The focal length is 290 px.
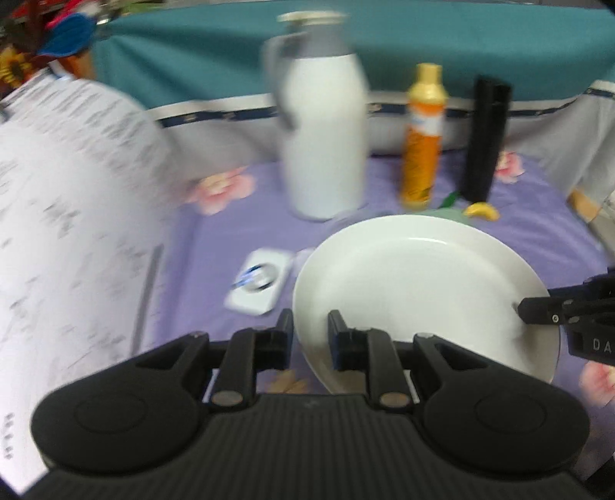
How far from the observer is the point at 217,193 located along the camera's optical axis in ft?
1.736

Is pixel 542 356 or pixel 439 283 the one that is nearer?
pixel 542 356

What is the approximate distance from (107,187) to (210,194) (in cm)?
22.1

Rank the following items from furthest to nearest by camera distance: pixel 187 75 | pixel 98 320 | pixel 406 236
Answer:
pixel 187 75 > pixel 98 320 > pixel 406 236

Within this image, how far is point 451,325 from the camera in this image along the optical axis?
0.177 meters

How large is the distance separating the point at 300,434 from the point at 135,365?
54 millimetres

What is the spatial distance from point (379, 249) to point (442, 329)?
0.278ft

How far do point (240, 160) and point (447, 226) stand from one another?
1.503ft

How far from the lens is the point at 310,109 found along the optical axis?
33.6cm

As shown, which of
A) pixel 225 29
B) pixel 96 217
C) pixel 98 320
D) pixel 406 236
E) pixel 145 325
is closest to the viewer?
pixel 406 236

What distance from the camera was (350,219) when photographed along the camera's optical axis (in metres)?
0.460

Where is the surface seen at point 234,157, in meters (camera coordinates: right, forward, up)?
(-0.158, 0.558, 0.185)

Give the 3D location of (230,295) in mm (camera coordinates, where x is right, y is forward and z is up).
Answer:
(-103, 352, -62)

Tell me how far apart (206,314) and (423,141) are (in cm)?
38.1

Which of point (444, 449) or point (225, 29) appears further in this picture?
point (225, 29)

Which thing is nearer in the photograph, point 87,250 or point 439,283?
point 439,283

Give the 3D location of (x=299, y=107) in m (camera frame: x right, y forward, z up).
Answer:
(-0.014, 0.338, 0.180)

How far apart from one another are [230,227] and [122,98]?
0.332m

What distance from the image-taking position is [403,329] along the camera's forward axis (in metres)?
0.178

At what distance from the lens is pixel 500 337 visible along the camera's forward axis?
0.166m

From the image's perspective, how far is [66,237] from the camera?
0.257 m

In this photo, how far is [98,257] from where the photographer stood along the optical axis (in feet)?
0.961

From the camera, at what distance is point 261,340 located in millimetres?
106
